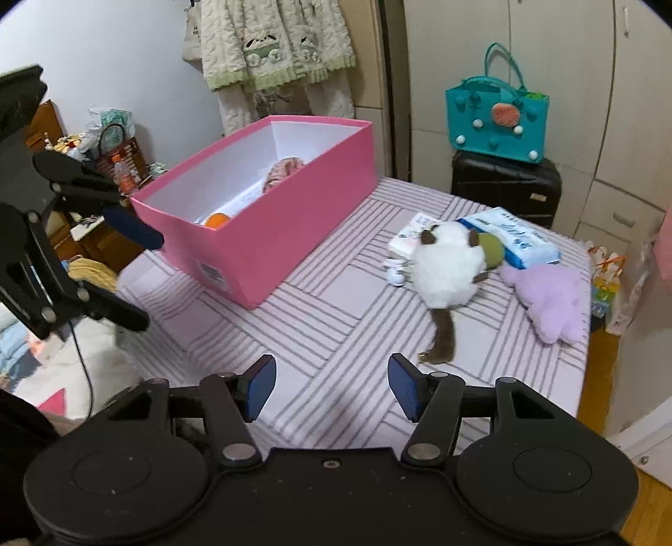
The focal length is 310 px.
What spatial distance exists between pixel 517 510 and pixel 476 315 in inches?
11.14

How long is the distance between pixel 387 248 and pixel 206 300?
0.23 meters

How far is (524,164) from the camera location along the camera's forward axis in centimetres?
74.2

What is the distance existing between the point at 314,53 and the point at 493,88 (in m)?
0.64

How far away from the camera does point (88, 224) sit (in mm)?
881

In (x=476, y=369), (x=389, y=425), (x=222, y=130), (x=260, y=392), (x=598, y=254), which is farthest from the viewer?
(x=222, y=130)

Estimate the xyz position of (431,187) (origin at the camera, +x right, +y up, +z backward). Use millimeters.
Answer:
(408, 421, -1162)

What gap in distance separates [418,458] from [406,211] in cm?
40.7

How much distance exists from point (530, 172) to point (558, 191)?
102mm

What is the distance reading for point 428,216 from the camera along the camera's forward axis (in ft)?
1.22

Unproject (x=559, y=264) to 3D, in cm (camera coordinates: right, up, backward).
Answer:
(29.3, 3.6, -32.2)

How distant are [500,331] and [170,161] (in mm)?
1576

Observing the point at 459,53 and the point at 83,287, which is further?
the point at 459,53

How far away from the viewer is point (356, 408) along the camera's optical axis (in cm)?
24.5

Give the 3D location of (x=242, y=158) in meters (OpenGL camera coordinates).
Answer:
(-0.144, 0.221, -0.473)

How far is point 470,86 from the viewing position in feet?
2.39

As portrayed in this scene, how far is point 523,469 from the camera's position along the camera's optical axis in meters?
0.04

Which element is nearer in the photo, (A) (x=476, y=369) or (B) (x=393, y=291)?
(A) (x=476, y=369)

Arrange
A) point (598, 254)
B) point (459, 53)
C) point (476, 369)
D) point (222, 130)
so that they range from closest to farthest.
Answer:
1. point (476, 369)
2. point (459, 53)
3. point (598, 254)
4. point (222, 130)

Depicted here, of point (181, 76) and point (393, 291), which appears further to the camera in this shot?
point (181, 76)

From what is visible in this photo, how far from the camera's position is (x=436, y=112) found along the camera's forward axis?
928 millimetres

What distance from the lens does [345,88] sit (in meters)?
1.11

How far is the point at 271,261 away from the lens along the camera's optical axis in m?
0.32
